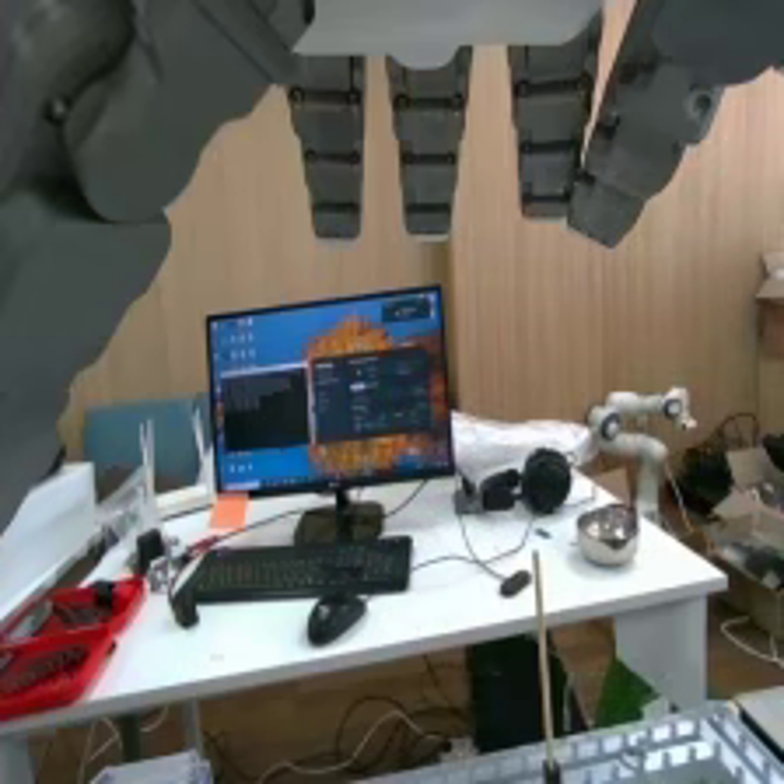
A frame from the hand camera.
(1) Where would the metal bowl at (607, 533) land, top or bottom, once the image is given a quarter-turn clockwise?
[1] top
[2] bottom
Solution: 2
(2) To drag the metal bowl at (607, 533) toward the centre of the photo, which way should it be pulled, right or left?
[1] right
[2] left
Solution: 2
